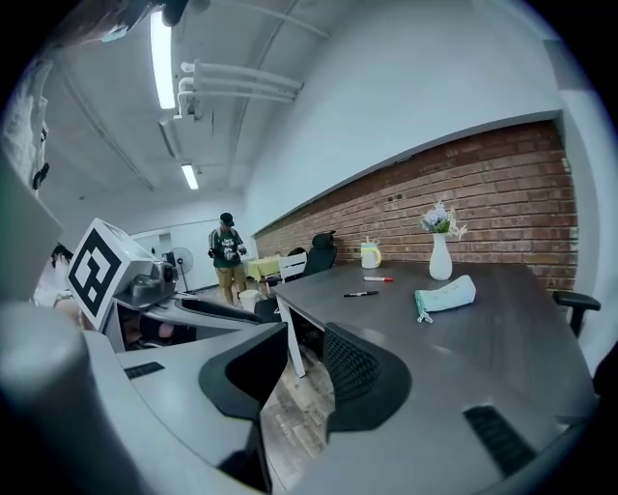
- What's the distance to the spot at pixel (274, 258) from the camera position? Round it.
- About 234 cm.
- What's the as-the-crow-flies distance from the spot at pixel (254, 247) to the spot at pixel (345, 178)? Round it.
- About 403 cm.
- Distance of the spot at pixel (345, 178) from the lens? Round it.
- About 106 cm.
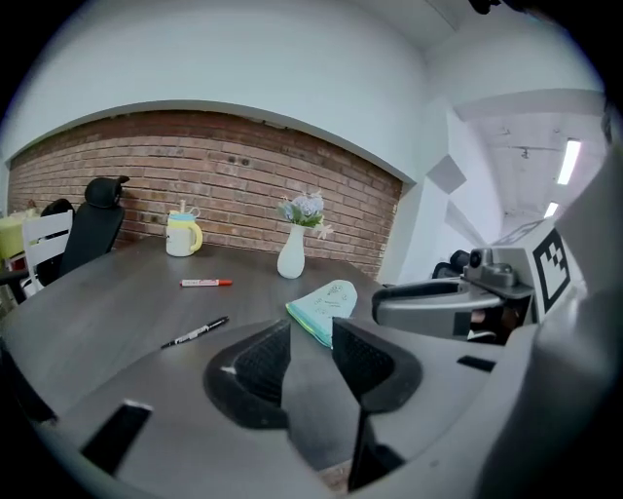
- What's the distance to the spot at pixel (397, 211) from the camera position? Round it.
- About 102 cm.
- What's the as-the-crow-flies distance from the spot at pixel (198, 224) to the spot at pixel (397, 211)? Round it.
- About 130 cm.
- Distance of the spot at pixel (396, 337) from the lens? Round it.
- About 7 cm.
